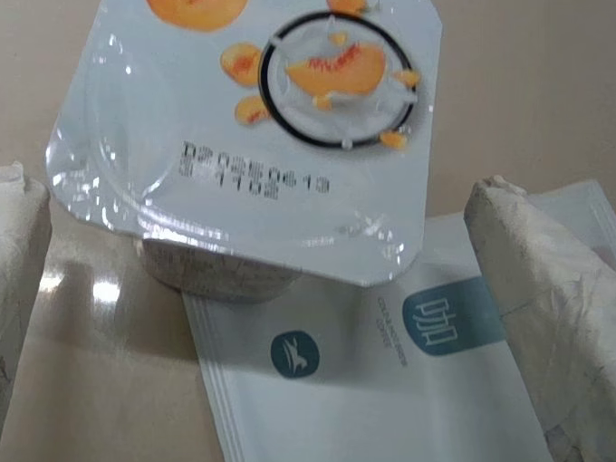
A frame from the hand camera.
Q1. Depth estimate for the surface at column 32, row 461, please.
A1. Around 5.0 in.

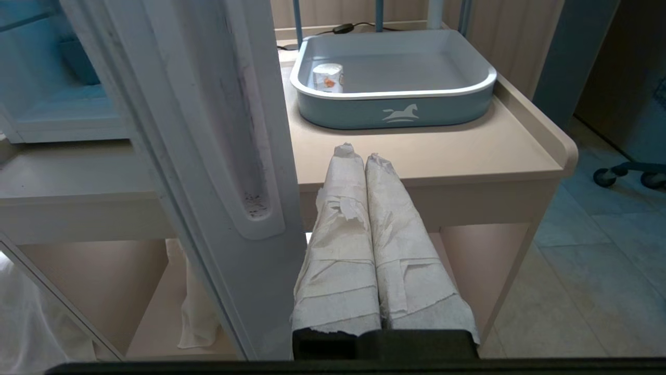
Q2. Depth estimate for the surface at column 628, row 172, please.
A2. Around 63.9 in.

